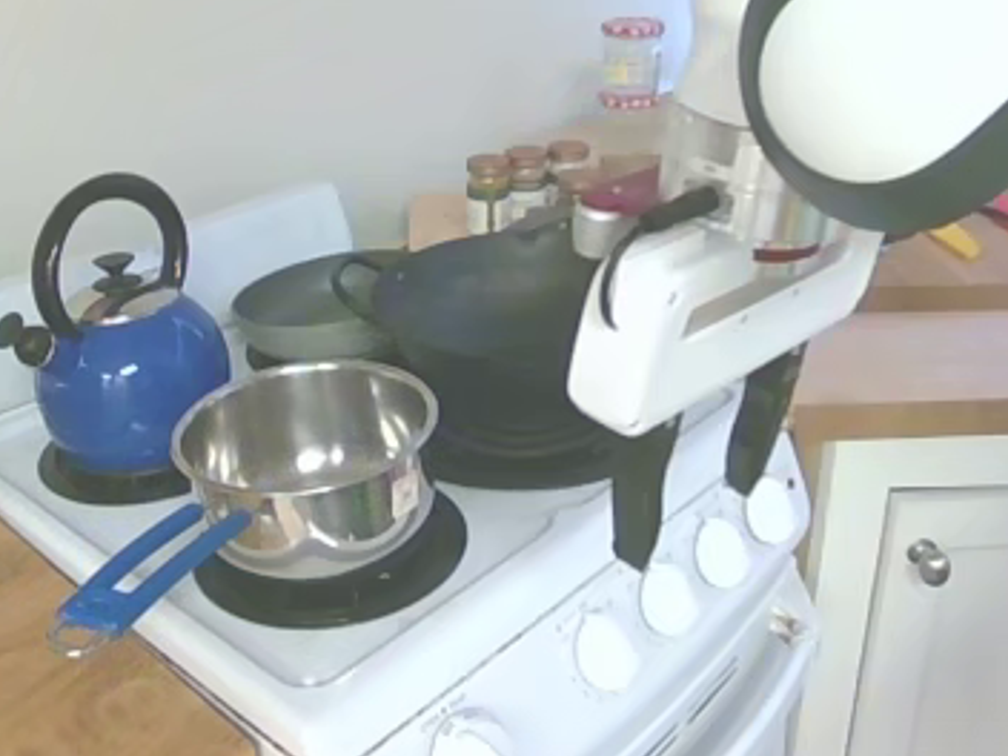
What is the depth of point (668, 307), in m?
0.455
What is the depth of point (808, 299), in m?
0.537
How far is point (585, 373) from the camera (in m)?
0.479
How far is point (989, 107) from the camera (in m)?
0.313
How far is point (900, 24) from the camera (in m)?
0.319
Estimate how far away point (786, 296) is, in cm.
52.0
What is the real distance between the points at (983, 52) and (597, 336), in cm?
19.6
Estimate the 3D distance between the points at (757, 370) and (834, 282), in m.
0.060
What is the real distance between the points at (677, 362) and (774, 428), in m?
0.141
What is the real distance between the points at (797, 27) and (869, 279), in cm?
27.2
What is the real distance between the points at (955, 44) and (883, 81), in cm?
2.0
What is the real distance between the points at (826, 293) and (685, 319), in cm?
11.7
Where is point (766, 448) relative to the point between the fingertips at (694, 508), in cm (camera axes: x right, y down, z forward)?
3.9, -3.1, 0.4
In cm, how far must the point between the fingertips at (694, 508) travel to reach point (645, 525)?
5.3
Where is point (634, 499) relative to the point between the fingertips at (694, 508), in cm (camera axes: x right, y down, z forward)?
-4.1, -1.2, -4.0
